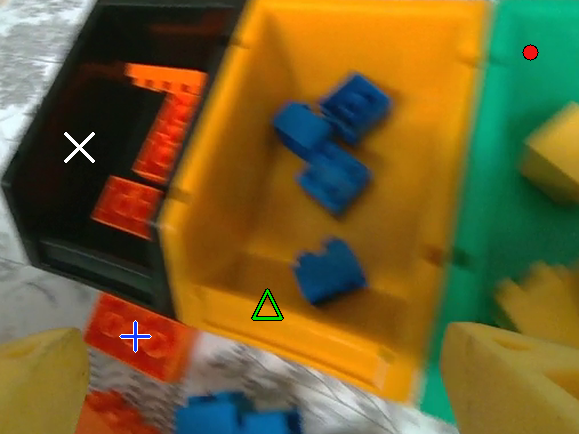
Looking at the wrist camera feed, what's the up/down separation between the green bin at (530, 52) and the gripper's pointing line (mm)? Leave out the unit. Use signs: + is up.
37
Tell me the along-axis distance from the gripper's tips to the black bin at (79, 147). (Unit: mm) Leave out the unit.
208
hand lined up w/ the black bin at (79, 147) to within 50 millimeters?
no
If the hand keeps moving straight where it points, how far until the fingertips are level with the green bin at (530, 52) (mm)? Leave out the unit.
142
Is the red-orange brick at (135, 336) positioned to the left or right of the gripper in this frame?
left
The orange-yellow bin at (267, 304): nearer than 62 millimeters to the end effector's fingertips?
no
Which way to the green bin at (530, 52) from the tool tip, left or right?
right
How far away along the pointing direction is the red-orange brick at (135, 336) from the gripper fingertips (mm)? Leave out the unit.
124
